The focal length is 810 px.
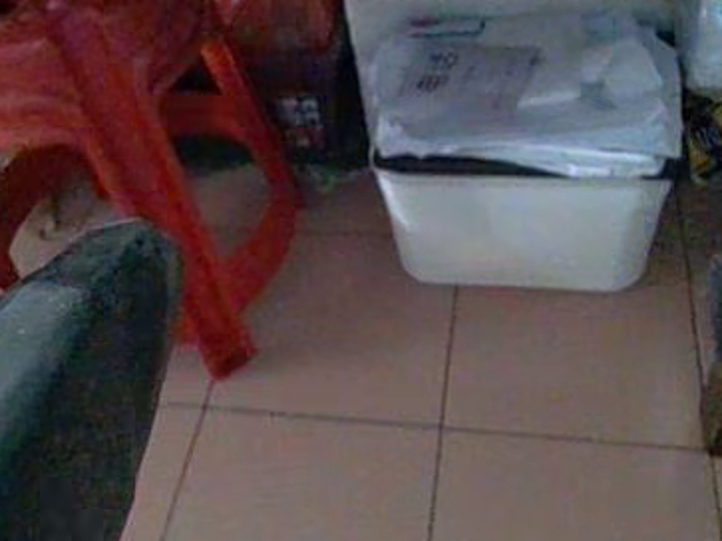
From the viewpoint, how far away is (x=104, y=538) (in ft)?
0.263

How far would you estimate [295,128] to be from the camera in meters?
1.195

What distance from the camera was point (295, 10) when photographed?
105.7 cm

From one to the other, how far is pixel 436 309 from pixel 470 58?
1.043 feet

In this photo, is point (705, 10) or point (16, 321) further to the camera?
point (705, 10)

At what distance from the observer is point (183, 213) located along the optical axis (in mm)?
858

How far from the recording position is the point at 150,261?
92mm

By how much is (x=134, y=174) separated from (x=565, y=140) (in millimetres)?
434

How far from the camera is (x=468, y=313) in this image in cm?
102.4

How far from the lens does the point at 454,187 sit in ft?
2.940

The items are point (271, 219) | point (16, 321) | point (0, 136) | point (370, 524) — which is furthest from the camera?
point (271, 219)

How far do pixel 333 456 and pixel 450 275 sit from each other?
0.896 ft

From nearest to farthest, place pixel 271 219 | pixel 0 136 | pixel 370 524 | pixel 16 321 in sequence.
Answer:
1. pixel 16 321
2. pixel 0 136
3. pixel 370 524
4. pixel 271 219

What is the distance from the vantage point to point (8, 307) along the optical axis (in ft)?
0.250

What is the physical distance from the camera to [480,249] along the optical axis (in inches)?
38.68

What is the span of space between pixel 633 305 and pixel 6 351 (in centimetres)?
98.9

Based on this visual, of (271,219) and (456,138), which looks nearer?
(456,138)

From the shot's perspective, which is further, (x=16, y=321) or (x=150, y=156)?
(x=150, y=156)

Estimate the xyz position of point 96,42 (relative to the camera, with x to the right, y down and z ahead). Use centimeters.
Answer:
(-23.4, -20.2, 70.9)

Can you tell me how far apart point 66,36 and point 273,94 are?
46.6 cm

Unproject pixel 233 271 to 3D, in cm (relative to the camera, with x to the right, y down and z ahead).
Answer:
(-15.2, 0.1, 98.0)

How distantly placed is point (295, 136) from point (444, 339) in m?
0.400

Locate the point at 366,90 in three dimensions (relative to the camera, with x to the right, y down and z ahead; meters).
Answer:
(0.009, -0.232, 1.035)
